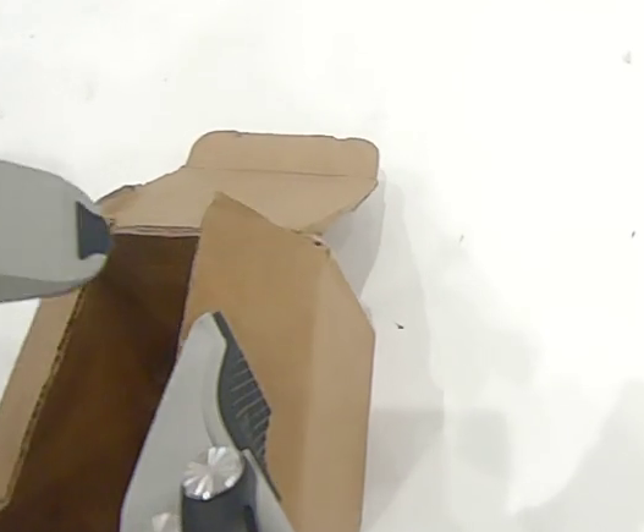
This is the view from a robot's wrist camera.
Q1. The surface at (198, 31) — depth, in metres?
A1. 0.329 metres.

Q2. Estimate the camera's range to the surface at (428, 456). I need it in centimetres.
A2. Its depth is about 21.7 centimetres.

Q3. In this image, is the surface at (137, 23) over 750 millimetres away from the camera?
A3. No

